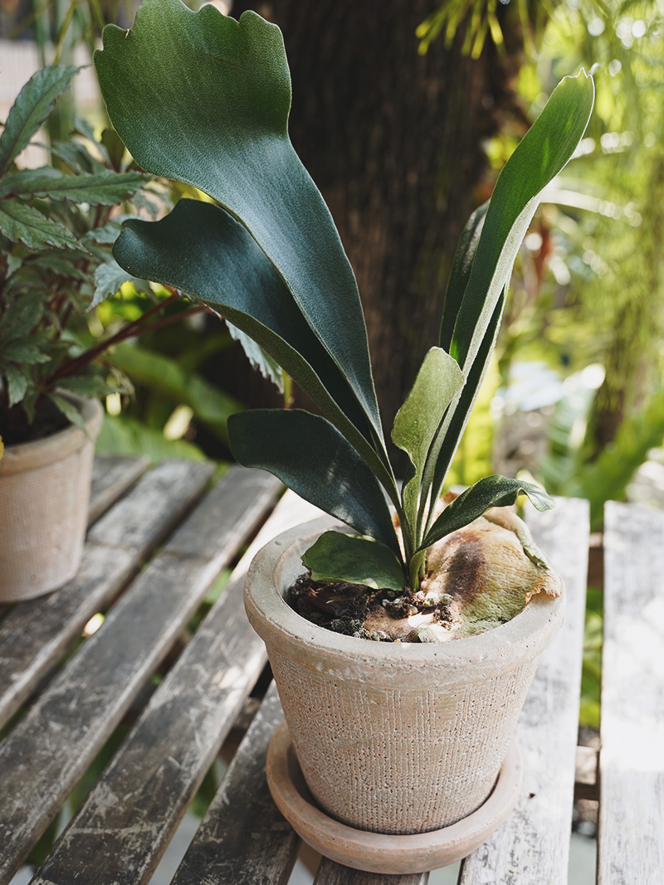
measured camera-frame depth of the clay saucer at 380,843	67.7 cm
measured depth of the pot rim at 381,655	61.5 cm
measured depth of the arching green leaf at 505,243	61.7 cm
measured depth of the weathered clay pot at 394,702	62.5 cm
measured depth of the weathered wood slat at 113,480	111.9 cm
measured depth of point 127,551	100.8 cm
